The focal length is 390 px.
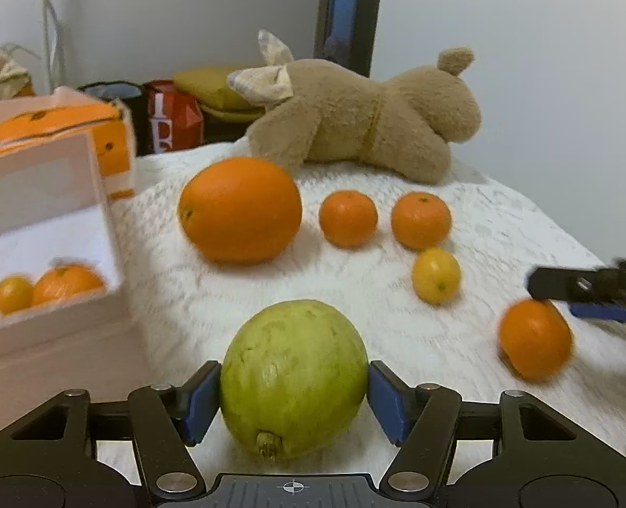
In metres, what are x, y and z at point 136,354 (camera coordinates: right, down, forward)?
(-0.070, 0.040, 0.142)

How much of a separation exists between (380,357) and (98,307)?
0.460 feet

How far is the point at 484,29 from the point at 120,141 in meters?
0.650

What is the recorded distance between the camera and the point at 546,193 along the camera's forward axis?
57.6 centimetres

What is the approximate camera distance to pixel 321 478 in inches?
2.43

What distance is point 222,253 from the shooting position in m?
0.229

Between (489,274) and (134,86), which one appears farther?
(134,86)

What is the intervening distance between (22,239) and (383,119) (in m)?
0.326

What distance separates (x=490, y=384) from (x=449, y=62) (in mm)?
310

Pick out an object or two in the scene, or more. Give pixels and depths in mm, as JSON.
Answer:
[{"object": "green guava", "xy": [294, 380], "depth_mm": 110}, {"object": "plush bear", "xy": [370, 122], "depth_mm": 350}, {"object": "yellow citrus", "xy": [435, 275], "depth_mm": 230}]

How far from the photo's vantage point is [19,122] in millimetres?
240

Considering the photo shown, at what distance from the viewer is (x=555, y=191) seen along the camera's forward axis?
55.7 centimetres

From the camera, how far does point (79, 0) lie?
45.31 inches

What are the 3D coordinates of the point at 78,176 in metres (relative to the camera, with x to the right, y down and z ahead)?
(-0.175, -0.061, 0.254)

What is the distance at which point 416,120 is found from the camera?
34.9 centimetres

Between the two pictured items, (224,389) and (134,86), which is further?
(134,86)

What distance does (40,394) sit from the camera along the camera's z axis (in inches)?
4.82

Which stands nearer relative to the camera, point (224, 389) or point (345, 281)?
point (224, 389)
